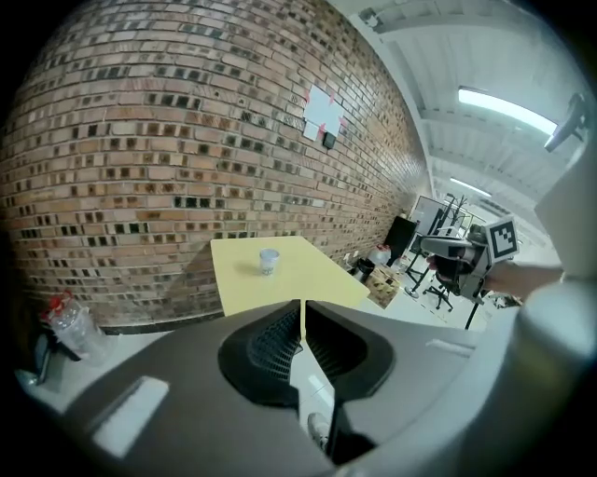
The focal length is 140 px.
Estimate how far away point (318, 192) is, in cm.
96.2
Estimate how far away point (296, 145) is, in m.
0.706
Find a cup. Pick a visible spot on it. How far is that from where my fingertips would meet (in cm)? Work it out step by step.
Where the fingertips would meet: at (310, 298), depth ~ 11.0 cm
Cup: at (268, 252), depth ~ 55.6 cm
Forward = object depth - fingertip depth = 55.6 - 11.0 = 44.6 cm
Right of the fingertips ~ -13.8 cm
Down from the fingertips ~ 2.5 cm
Distance = sqrt(forward**2 + right**2 + down**2) = sqrt(44.6**2 + (-13.8)**2 + 2.5**2) = 46.8 cm
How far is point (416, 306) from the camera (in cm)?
161.9
